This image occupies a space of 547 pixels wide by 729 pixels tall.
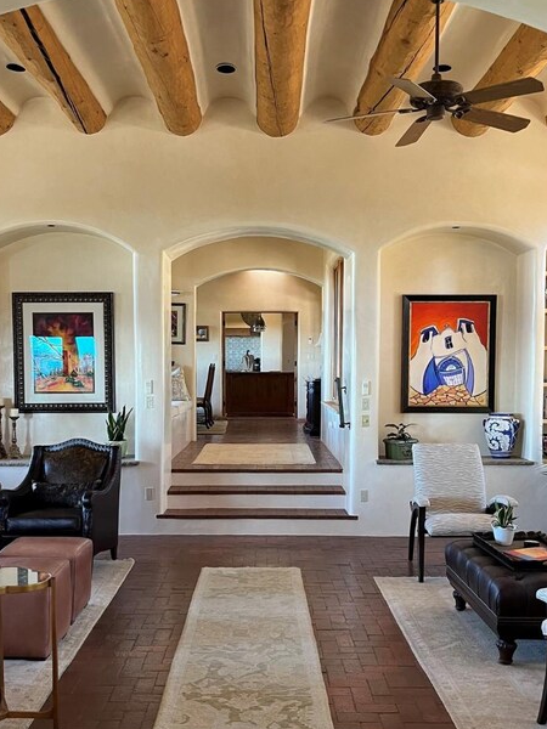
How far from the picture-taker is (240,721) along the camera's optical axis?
3230 millimetres

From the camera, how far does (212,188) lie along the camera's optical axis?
6.98 metres

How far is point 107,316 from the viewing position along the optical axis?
24.4 ft

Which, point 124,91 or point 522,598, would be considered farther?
point 124,91

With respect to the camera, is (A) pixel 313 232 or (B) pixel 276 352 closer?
(A) pixel 313 232

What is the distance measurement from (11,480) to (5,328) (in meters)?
1.75

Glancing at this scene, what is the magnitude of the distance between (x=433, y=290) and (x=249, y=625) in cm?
446

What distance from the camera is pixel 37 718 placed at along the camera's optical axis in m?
3.11

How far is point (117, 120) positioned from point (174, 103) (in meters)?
1.17

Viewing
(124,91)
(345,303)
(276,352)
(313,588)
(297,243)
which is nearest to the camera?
(313,588)

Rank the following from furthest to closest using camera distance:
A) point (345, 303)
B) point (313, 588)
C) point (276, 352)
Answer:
point (276, 352)
point (345, 303)
point (313, 588)

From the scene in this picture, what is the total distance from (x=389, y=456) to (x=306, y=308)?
6.98 meters

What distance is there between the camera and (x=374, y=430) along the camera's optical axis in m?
7.02

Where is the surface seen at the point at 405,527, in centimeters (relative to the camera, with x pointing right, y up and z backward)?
(136, -170, -696)

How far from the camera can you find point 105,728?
10.4ft

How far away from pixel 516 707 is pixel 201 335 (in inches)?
433

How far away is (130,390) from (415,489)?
10.6ft

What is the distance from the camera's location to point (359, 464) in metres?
7.00

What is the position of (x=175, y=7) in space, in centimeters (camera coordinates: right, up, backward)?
(-65, 236, -463)

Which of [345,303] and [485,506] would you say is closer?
[485,506]

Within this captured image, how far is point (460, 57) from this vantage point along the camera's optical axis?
5897 millimetres

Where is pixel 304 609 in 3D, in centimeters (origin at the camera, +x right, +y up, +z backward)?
(22, -177, -480)

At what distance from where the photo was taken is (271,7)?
14.5 feet
